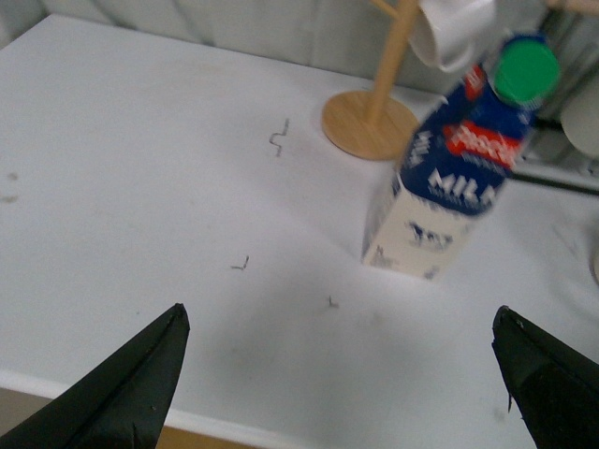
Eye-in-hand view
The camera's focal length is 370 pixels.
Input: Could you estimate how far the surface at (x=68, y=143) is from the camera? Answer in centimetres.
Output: About 41.7 centimetres from the camera.
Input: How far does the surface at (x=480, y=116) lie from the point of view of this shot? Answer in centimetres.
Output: I'd say 21.3 centimetres.
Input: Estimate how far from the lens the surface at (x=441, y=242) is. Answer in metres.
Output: Somewhere near 0.295 metres.
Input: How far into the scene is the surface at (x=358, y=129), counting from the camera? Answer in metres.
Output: Somewhere near 0.460 metres.
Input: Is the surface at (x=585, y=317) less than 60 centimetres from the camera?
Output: Yes.
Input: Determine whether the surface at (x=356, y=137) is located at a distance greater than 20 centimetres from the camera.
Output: Yes.
